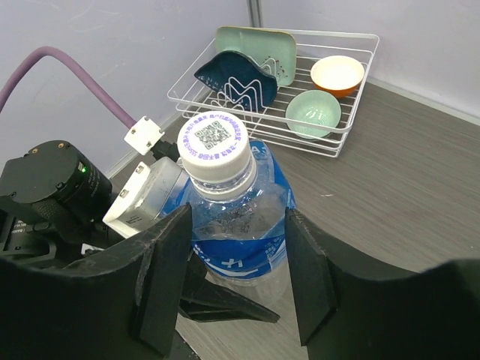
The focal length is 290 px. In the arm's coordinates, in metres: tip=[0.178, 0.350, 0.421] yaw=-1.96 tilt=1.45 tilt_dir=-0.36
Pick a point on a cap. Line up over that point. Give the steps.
Cap: pixel (212, 142)
Going straight down, the gripper lands at: (235, 215)
Gap right in the image ≈ 0.000 m
Gap up in the image ≈ 0.009 m
Image right, in the arm's axes = (cos(yaw), sin(yaw)) = (cos(-1.96), sin(-1.96)) = (-0.379, -0.925)
Image up, in the arm's axes = (-sin(yaw), cos(yaw)) = (0.925, -0.379)
Move = gap right × image right + gap up × image up = 0.000 × (-0.379, -0.925) + 0.009 × (0.925, -0.379) = (0.008, -0.003) m
New position = tip + move = (0.178, 0.350) + (0.008, -0.003) = (0.186, 0.347) m
Distance to move = √(0.008² + (-0.003)²) = 0.009 m
Lined up before moving (within 0.02 m)? 0.009 < 0.02, so yes
